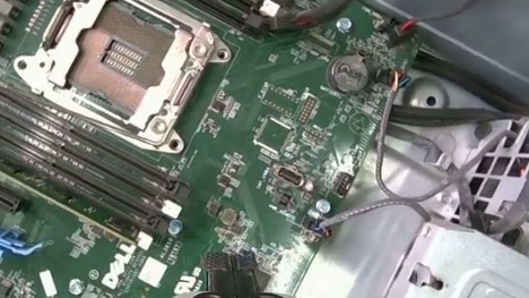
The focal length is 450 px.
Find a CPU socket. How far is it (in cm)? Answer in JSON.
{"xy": [122, 59], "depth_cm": 24.3}
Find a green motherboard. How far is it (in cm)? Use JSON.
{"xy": [275, 139], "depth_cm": 24.6}
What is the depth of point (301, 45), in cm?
24.8
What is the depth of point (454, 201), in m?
0.26
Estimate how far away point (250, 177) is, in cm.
24.5
